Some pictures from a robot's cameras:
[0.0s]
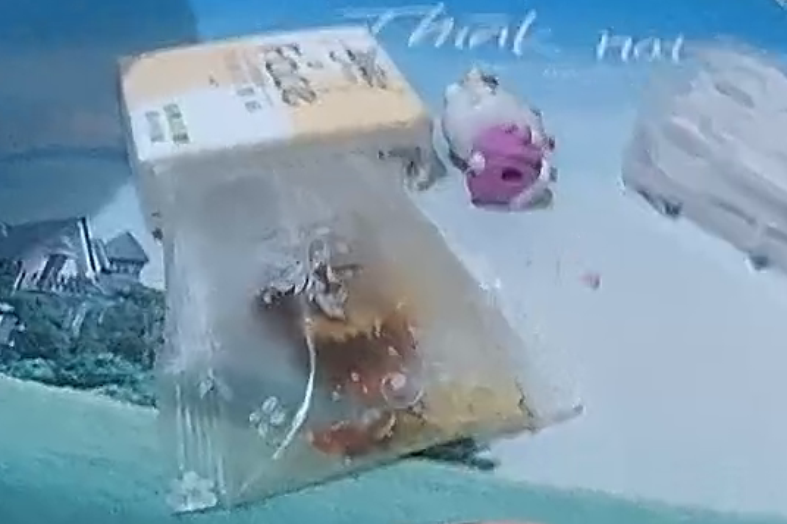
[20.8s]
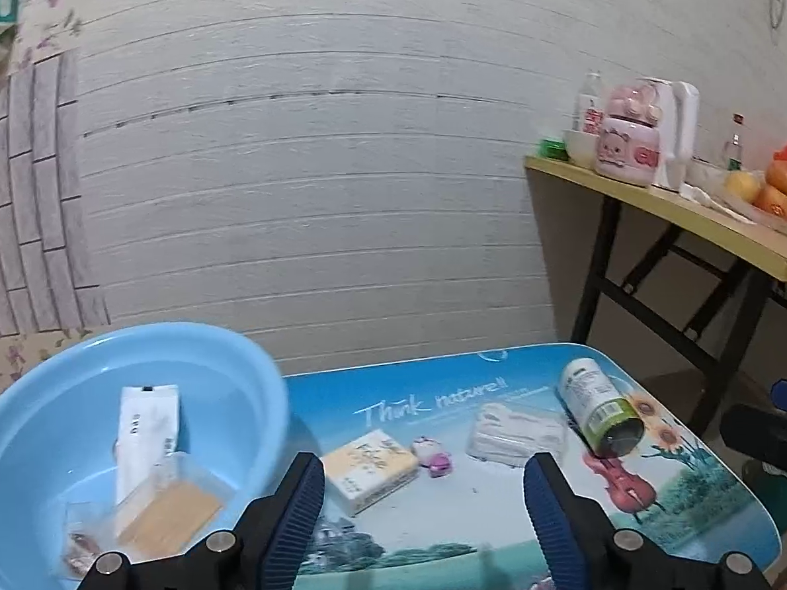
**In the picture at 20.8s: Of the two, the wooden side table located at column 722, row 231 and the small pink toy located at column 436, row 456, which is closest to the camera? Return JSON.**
{"value": "small pink toy"}

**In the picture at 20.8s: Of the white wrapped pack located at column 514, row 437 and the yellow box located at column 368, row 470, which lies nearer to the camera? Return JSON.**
{"value": "yellow box"}

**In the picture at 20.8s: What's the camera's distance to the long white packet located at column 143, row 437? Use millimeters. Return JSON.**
{"value_mm": 251}

